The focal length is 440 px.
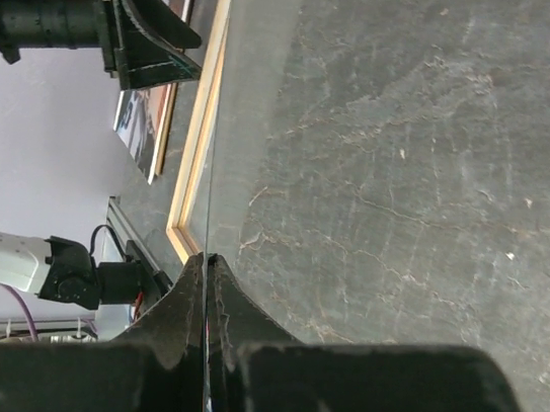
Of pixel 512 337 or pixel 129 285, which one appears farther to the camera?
pixel 129 285

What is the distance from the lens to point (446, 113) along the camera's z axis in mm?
238

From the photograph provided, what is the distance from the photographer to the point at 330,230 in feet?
1.000

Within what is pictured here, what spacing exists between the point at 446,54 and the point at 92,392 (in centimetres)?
25.1

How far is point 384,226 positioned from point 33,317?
827 millimetres

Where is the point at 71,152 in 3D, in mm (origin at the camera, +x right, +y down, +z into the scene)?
(-405, -108, 826)

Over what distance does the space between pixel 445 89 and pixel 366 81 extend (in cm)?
5.9

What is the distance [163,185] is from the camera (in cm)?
60.2

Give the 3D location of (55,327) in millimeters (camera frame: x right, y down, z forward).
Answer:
(-459, 255, 855)

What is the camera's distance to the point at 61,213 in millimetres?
850

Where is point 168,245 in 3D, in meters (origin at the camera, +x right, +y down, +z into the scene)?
(-0.141, 0.052, 0.565)

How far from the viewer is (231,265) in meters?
0.418

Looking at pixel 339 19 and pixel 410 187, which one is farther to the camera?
pixel 339 19

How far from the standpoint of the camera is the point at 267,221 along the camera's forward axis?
1.212ft

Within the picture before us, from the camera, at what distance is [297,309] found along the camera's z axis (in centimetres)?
32.7

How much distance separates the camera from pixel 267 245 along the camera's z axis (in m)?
0.367

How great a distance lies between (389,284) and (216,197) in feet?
0.783

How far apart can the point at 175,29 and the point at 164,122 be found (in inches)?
5.68

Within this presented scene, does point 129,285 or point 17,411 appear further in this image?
point 129,285

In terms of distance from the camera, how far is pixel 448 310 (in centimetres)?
22.8

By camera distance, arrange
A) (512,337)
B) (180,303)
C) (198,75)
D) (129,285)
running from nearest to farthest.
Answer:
(180,303) < (512,337) < (198,75) < (129,285)

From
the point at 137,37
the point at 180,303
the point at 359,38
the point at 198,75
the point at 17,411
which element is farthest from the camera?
the point at 198,75

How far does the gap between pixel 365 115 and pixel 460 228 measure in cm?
9.5
